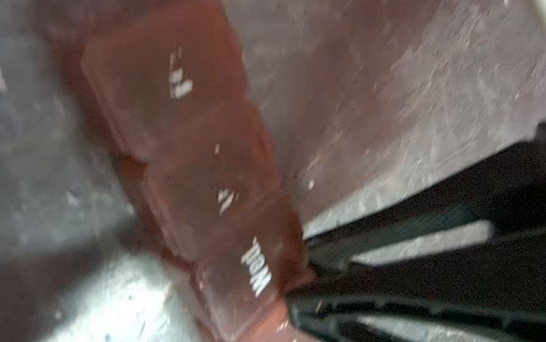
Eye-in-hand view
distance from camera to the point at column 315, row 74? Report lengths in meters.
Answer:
0.167 m.
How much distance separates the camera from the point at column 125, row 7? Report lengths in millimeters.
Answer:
115 mm.
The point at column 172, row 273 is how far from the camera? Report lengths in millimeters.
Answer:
123 mm.
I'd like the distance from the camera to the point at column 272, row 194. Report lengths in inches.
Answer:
5.0 in.
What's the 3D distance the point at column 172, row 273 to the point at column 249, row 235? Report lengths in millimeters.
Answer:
25 mm.
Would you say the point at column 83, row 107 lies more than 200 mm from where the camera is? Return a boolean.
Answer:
False
